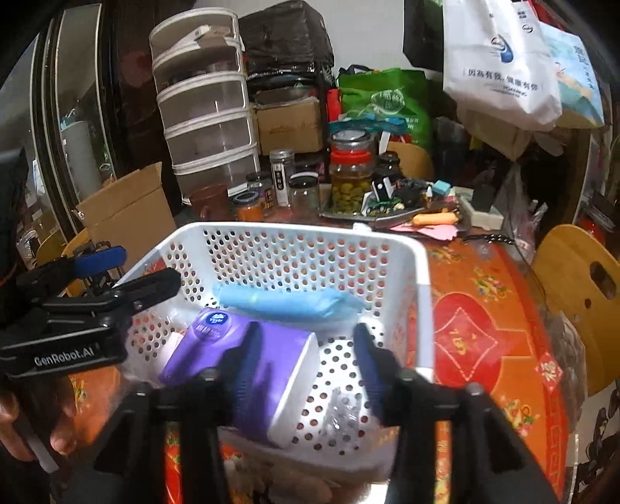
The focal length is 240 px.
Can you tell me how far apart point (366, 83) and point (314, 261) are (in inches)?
34.89

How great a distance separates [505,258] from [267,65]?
40.31 inches

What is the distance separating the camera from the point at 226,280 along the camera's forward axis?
0.345 meters

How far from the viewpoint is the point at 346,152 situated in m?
0.445

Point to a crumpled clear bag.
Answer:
[341,411]

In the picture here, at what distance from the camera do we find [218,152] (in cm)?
49.8

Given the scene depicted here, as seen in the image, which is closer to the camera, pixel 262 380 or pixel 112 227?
pixel 262 380

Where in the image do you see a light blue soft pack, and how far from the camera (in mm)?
[287,301], 235 mm

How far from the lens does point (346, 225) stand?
1.622 ft

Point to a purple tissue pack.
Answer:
(217, 349)

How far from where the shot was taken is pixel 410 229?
0.430 metres

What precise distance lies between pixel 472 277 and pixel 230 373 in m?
0.401

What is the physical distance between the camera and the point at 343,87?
0.803 metres

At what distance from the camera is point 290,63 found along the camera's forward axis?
26.50 inches

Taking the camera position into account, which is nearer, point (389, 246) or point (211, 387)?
point (211, 387)

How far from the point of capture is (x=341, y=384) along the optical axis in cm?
22.6

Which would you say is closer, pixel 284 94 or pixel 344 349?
pixel 344 349

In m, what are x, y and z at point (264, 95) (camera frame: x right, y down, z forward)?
(-0.165, -0.652, 0.733)

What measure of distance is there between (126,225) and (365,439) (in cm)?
57.8

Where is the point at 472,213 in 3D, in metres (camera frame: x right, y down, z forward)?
(0.381, -0.121, 0.445)

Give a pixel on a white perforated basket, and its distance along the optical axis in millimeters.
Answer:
(295, 229), 260 millimeters
